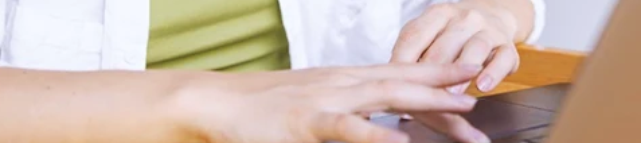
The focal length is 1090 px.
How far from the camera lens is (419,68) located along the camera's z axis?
596 mm

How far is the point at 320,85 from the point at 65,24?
0.29 meters

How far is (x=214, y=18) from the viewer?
0.90 metres

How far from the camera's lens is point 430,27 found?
751mm

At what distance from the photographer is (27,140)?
1.83 ft

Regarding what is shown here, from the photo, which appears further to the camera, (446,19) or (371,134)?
(446,19)

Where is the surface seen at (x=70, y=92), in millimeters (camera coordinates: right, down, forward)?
(-128, 11, 561)

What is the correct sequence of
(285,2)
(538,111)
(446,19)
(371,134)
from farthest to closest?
(285,2)
(446,19)
(538,111)
(371,134)

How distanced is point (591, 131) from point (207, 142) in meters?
0.23

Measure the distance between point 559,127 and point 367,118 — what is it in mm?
259

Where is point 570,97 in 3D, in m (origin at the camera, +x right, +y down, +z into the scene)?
(0.08, 0.01, 0.35)

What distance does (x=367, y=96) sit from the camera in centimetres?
54

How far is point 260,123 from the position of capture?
1.75 feet

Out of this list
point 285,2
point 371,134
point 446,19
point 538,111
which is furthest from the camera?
point 285,2

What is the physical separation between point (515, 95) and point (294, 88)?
8.2 inches

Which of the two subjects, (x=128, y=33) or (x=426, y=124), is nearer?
(x=426, y=124)

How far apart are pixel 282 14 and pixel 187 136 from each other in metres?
0.37

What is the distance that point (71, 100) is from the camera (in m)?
0.56

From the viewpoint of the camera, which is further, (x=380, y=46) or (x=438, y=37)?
(x=380, y=46)

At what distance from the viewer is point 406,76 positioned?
1.93 ft

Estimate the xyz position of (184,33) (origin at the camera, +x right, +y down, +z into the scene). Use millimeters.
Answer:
(-109, -31, 882)

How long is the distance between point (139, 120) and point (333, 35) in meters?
0.45

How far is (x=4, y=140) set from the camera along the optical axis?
557 millimetres
